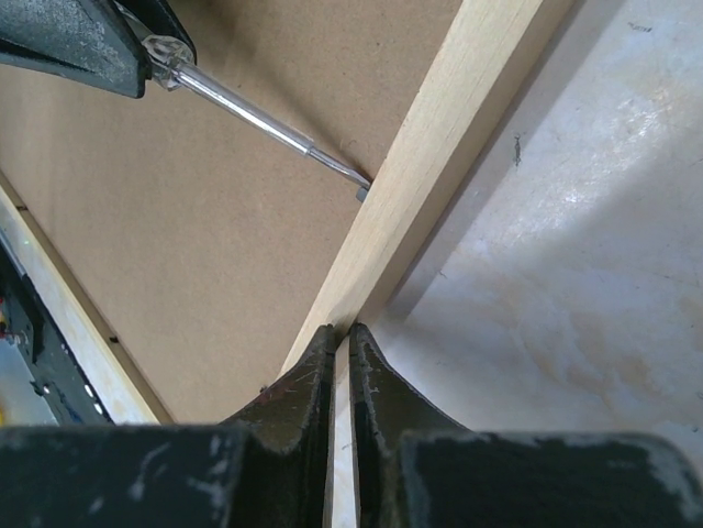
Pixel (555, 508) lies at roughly three centimetres from the camera.
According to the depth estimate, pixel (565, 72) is ten centimetres from the camera.
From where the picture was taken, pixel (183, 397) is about twenty-five centimetres away.
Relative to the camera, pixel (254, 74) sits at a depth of fifteen centimetres.
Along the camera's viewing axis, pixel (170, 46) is fourteen centimetres out.
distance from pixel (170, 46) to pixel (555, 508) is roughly fifteen centimetres
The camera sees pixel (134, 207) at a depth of twenty-three centimetres.
